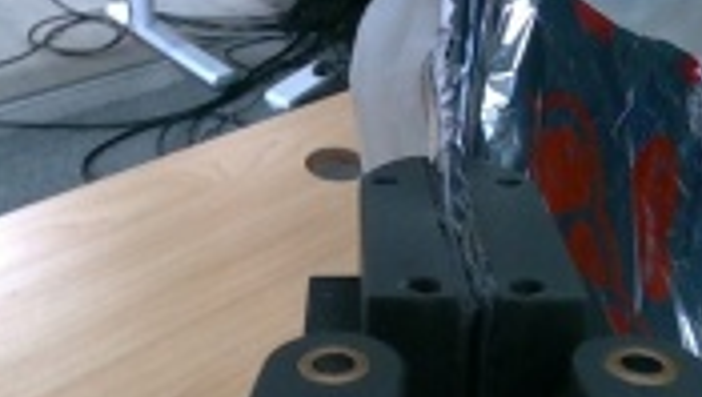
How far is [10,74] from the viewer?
6.709 ft

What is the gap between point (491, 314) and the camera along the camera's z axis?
84 mm

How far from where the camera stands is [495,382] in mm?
85

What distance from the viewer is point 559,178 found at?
0.447 feet

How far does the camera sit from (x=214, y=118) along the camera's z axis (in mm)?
1944

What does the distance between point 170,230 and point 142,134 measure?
1.335 m

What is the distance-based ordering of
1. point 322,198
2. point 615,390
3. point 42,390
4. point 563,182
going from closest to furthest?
point 615,390 → point 563,182 → point 42,390 → point 322,198

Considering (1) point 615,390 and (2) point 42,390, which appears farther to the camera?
(2) point 42,390

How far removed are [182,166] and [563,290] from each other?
0.587 metres

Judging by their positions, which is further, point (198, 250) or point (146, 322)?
point (198, 250)

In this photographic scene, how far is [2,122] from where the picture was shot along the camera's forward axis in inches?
73.74

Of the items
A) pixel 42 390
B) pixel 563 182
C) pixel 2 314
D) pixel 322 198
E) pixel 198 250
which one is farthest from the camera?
pixel 322 198

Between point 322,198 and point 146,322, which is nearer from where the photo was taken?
point 146,322

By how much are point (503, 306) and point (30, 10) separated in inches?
96.79

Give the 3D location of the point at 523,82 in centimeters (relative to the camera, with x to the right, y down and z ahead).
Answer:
(2.7, -1.8, 13.7)

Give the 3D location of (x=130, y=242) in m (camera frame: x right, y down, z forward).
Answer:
(-0.143, 0.029, 0.573)

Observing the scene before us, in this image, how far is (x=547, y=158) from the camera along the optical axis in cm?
13.6

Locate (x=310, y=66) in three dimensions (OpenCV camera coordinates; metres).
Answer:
(-0.094, -0.316, 2.124)

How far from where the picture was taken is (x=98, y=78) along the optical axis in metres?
2.053

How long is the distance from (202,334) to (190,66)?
5.483ft

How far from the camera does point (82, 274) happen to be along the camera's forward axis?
545 mm

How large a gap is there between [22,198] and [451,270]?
1687 millimetres

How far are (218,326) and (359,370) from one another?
1.475 feet
